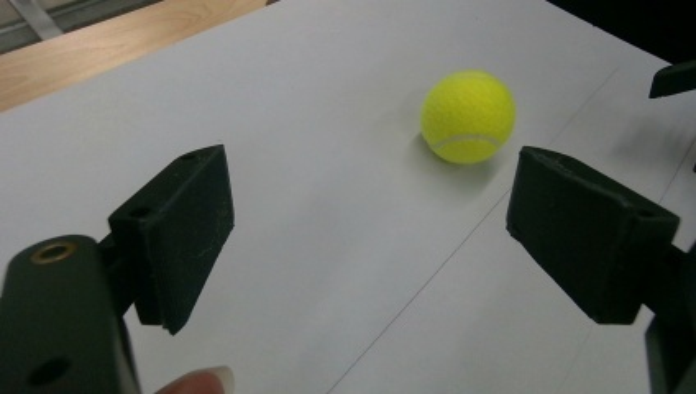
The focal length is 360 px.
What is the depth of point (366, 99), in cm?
31.0
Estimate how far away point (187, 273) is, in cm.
7.9
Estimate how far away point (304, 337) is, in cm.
19.9
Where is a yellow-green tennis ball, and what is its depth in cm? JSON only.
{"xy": [467, 112], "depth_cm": 23.4}
